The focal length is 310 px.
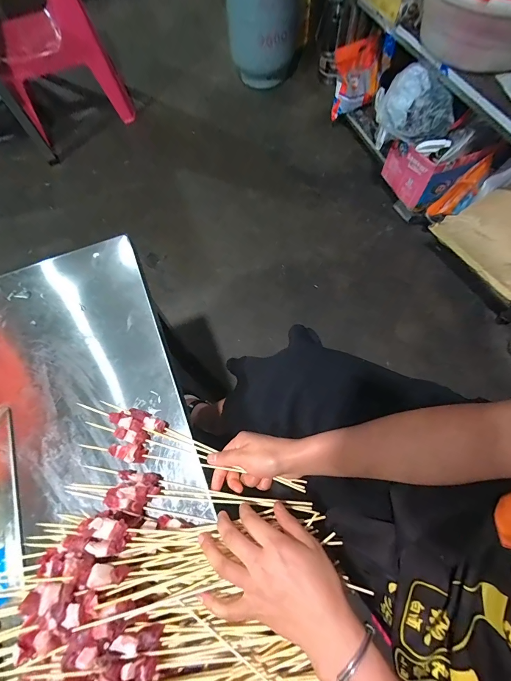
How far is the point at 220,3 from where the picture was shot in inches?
69.29

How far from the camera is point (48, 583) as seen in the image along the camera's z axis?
0.948ft

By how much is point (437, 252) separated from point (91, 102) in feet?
5.55

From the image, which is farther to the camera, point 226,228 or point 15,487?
point 226,228

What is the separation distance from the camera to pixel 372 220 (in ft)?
4.07

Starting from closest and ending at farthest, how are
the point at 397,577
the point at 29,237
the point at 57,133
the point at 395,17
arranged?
the point at 397,577 → the point at 395,17 → the point at 29,237 → the point at 57,133

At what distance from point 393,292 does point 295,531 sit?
1.00m

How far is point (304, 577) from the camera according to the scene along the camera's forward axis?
278 mm

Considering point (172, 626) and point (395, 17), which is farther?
point (395, 17)

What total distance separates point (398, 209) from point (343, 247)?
26.9cm

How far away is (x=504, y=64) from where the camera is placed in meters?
0.84

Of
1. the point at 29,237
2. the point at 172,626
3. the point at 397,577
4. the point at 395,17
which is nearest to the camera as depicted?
the point at 172,626

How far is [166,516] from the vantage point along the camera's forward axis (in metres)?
0.37

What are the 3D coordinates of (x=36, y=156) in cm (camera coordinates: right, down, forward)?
(-95.5, -80.5, 134.8)

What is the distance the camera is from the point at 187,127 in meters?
1.51

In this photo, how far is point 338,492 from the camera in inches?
15.92

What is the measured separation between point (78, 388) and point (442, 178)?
119.0 centimetres

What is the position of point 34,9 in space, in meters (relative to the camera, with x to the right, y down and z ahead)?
(-0.926, -1.387, 1.294)

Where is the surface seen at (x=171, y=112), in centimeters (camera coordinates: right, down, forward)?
(-40.3, -109.6, 148.7)

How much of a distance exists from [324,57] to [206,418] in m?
1.70

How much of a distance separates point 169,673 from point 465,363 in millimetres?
1096

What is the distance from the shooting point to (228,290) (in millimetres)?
1089

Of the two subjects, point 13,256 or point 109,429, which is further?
point 13,256
